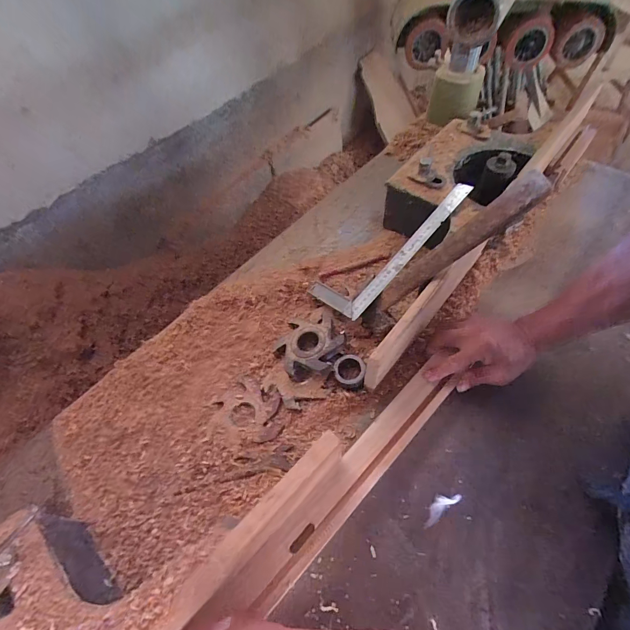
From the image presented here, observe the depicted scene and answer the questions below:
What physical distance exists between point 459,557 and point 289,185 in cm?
125.4

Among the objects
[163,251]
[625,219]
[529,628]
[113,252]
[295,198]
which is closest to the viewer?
[529,628]

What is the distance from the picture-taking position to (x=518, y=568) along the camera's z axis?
1.328 feet

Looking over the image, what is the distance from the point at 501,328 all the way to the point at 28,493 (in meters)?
0.69

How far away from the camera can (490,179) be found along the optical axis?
0.56 metres

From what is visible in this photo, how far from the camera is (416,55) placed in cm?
93.2

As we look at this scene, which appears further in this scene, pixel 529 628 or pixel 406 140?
pixel 406 140

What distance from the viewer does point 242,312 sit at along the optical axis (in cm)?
60.7

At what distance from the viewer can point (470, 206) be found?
1.804ft

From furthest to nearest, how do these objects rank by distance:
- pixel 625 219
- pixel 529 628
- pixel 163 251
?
pixel 163 251
pixel 625 219
pixel 529 628

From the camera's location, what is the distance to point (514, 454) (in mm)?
477

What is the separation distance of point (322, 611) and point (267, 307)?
1.386 feet

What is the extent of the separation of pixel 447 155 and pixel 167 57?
0.79m

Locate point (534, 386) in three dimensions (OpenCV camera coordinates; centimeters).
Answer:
(32.8, 10.7, 52.0)

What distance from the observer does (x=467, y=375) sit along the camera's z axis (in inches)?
18.95

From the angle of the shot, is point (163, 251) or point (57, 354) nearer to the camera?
point (57, 354)

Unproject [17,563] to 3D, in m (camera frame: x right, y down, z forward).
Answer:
(-0.280, 0.233, 0.326)

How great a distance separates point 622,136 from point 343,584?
2.20 meters

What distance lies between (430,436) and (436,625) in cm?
20.2

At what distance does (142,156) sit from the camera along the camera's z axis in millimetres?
973

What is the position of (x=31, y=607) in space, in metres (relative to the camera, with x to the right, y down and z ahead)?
(-0.251, 0.259, 0.308)

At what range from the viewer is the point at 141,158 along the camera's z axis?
975mm

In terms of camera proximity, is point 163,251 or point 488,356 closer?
point 488,356
